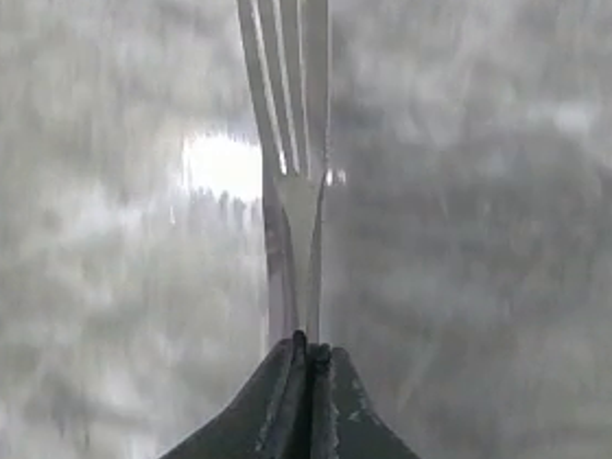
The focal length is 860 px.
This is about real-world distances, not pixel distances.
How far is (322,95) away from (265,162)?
1.9 cm

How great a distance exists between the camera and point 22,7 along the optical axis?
0.640 feet

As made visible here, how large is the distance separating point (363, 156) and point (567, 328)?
0.059m

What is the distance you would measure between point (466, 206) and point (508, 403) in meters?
0.045

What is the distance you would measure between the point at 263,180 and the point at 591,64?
76mm

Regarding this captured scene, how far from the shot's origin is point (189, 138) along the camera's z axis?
192 mm

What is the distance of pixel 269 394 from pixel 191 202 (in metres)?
0.086

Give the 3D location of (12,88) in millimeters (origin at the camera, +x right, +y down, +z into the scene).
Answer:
(-66, -31, 196)

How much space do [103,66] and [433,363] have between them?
0.324ft

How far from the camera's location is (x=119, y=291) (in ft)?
0.639

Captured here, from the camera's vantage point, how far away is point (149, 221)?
0.194 meters

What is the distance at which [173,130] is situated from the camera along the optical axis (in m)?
0.193

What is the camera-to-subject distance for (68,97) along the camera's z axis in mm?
195

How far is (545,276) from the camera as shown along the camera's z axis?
0.186 metres

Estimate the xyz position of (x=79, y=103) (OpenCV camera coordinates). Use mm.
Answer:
(-50, -28, 194)

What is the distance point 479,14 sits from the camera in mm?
186

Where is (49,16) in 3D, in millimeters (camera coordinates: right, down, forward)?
(-57, -47, 195)

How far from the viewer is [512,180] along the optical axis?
187 mm
